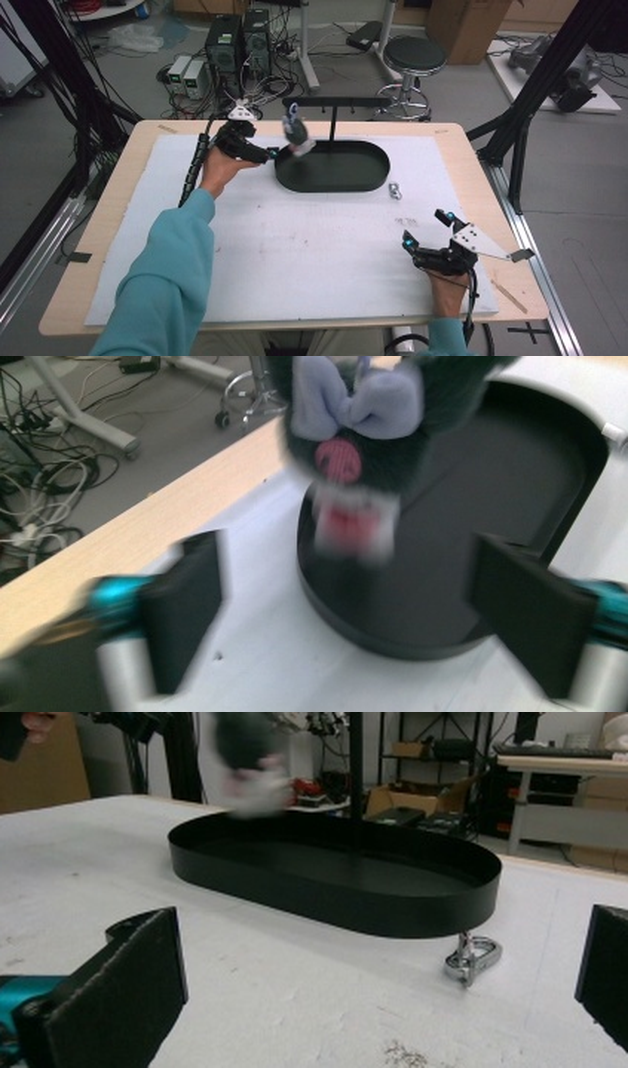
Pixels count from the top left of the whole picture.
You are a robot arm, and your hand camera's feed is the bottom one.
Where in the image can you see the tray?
[343, 881]

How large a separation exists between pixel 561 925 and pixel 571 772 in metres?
1.157

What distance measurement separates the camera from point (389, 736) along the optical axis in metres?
3.285

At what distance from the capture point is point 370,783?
3231mm

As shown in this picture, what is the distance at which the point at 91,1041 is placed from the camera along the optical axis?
0.207ft

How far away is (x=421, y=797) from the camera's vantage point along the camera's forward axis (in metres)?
2.446

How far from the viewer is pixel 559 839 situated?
163.3 centimetres

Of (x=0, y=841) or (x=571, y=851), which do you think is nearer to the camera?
(x=0, y=841)

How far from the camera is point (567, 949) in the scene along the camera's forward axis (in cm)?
24.4

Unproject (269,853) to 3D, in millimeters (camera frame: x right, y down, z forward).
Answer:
(-43, -36, 416)

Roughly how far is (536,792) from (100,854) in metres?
2.506

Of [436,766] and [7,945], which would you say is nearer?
[7,945]

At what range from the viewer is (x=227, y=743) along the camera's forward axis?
1.285 feet

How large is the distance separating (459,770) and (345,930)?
9.879 ft

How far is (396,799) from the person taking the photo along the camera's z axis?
100.92 inches

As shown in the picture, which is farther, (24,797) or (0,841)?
(24,797)

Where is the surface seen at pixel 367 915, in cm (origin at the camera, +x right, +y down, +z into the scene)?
(3.4, 1.6, 26.4)
